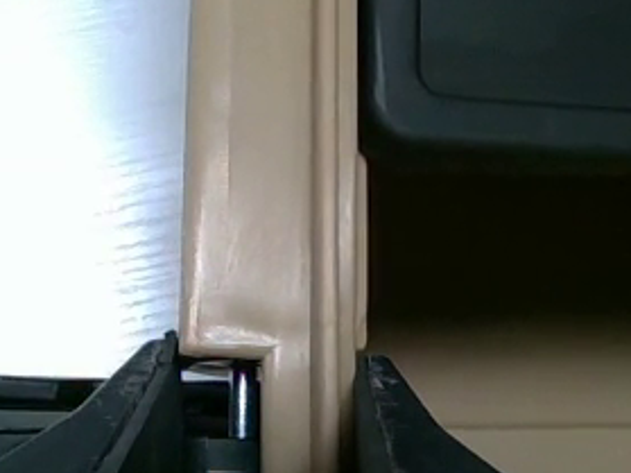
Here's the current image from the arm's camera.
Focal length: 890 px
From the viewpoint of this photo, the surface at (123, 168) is 11.9 inches away.
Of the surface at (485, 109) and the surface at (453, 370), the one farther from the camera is the surface at (453, 370).
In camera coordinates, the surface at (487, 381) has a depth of 12.3 inches.
